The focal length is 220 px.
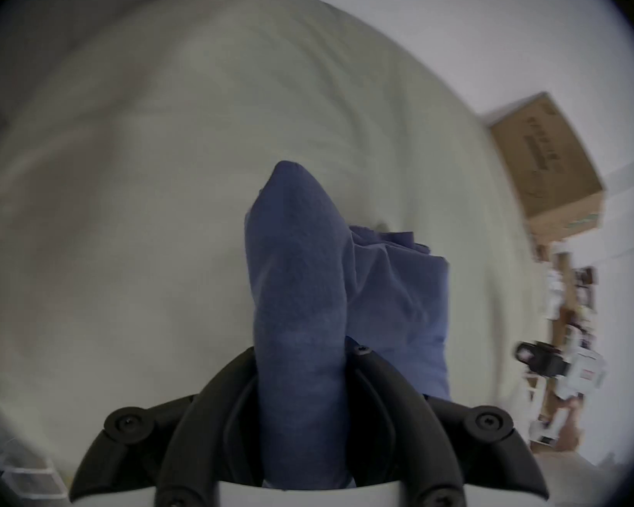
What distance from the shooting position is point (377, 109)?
0.291 metres

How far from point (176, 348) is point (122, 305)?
52 millimetres

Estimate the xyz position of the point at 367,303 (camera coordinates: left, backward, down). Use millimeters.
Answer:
(-46, -193, 46)

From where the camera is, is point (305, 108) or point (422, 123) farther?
point (422, 123)

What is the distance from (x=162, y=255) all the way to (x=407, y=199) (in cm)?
26.8

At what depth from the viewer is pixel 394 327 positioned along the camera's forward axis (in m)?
0.199

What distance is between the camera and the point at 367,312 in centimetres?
19.2

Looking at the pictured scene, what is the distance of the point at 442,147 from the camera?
36.2 centimetres

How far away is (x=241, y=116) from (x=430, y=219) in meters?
0.263

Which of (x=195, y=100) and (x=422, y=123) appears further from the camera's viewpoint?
(x=422, y=123)

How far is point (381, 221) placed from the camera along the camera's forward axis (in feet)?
0.749

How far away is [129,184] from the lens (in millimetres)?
128

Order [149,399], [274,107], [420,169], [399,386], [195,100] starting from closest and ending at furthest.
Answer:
[399,386], [149,399], [195,100], [274,107], [420,169]

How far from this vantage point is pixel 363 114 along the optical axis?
26.9 cm

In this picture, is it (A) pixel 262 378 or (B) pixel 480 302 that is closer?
(A) pixel 262 378

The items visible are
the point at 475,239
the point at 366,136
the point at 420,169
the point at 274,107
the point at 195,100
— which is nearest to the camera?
the point at 195,100

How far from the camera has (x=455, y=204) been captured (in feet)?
1.049

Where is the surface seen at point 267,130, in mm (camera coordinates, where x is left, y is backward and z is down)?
(49, -194, -123)

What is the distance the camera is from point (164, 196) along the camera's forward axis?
0.142 meters

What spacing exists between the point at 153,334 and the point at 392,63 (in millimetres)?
707

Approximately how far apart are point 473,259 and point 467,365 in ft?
0.557

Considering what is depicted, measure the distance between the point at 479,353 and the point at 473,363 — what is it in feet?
0.087

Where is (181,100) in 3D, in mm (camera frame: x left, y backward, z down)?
(137, -160, -156)
